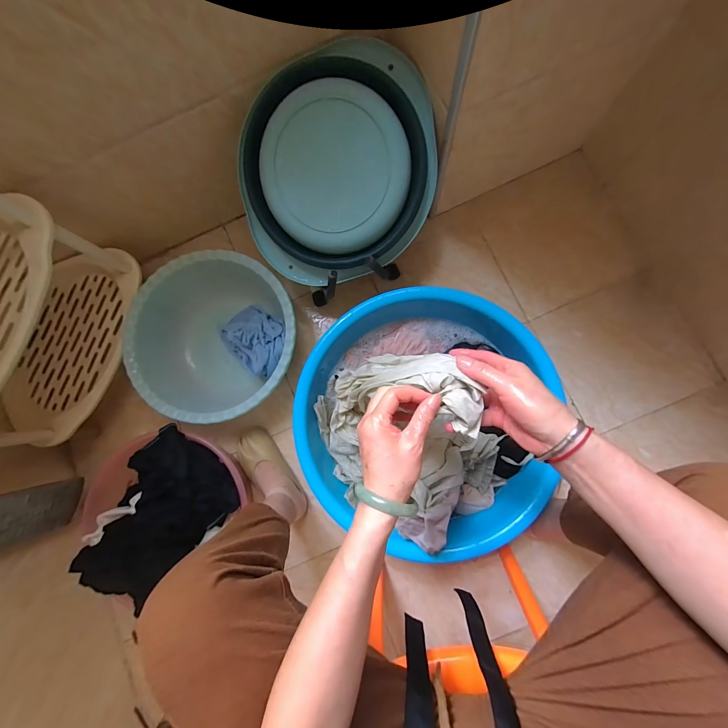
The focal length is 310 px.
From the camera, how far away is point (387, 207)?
570mm

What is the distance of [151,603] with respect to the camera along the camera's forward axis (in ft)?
0.96

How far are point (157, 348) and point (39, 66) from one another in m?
0.48

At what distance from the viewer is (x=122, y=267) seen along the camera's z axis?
27.67 inches

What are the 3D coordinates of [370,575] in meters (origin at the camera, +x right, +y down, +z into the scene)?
(0.006, 0.196, 0.287)

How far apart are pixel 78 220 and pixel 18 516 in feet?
2.03

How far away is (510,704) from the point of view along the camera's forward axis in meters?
0.35

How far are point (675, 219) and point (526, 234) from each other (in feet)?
0.88

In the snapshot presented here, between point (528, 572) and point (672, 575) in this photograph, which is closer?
point (672, 575)

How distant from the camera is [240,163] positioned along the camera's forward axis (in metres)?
0.58

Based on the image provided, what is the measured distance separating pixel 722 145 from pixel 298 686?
95.0 cm

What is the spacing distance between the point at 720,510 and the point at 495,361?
0.24 meters

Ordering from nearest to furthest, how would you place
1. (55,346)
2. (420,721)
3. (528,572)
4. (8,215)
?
(420,721)
(8,215)
(528,572)
(55,346)

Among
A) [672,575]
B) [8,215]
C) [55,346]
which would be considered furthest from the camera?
[55,346]

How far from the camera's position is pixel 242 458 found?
2.386 ft

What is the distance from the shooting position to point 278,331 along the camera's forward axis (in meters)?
0.73

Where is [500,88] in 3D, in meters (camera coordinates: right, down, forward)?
(0.222, -0.449, 0.503)

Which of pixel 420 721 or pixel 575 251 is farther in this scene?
pixel 575 251

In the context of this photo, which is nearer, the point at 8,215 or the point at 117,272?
the point at 8,215

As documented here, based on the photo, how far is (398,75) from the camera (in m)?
0.54

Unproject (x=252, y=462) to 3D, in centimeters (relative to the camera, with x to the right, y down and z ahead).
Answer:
(-25.9, 22.9, 71.6)

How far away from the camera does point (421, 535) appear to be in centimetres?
52.4

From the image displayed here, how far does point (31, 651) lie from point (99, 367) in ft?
1.83
